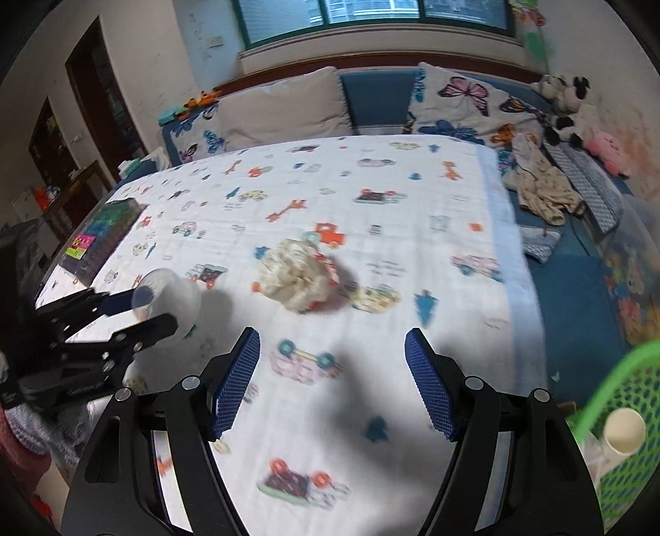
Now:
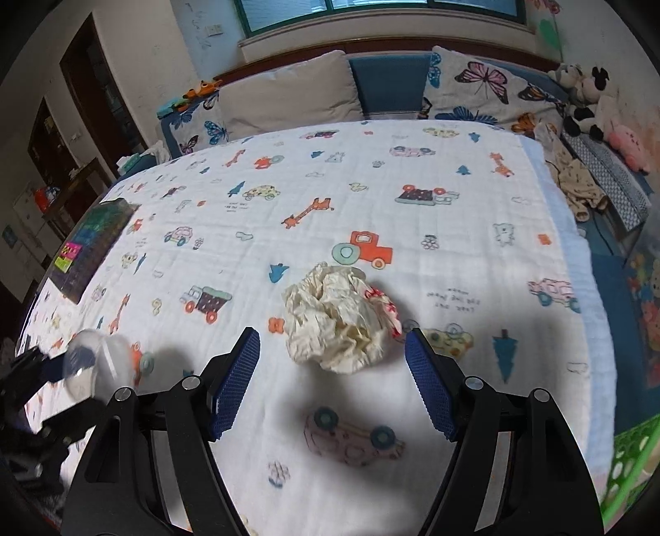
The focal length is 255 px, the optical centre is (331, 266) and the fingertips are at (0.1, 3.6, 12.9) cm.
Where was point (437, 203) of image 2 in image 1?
[386, 202]
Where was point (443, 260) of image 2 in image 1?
[382, 242]
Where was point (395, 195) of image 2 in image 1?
[354, 197]
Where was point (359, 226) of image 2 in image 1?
[323, 219]
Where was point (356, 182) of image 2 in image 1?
[326, 187]
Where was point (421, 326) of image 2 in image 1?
[359, 285]
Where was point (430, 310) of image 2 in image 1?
[367, 275]
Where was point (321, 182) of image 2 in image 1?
[299, 187]
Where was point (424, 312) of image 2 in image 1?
[362, 276]
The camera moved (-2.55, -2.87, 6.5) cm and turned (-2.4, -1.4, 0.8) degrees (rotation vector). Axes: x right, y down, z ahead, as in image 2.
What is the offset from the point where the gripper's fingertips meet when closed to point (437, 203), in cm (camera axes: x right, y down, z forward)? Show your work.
Same point in image 1: (386, 202)
Lens distortion: too large to triangulate
Depth by eye ≈ 20.4 cm
Right of the camera ≈ 9.1 cm
Down from the camera ≈ -5.5 cm
From the fingertips = (right, down, depth) - fingertips = (9.1, -5.5, 20.4) - (0.1, 3.6, 12.9) = (9.0, -9.1, 7.5) cm
Would closing now pinch that exact spot? no
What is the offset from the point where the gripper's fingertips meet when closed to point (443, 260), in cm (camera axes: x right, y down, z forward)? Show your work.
Same point in image 1: (382, 242)
Lens distortion: too large to triangulate
Depth by eye ≈ 16.7 cm
Right of the camera ≈ 7.8 cm
Down from the camera ≈ -0.4 cm
From the fingertips = (right, down, depth) - fingertips = (7.8, -0.4, 16.7) - (0.1, 3.6, 12.9) = (7.7, -4.0, 3.8) cm
Would closing now pinch that exact spot? no
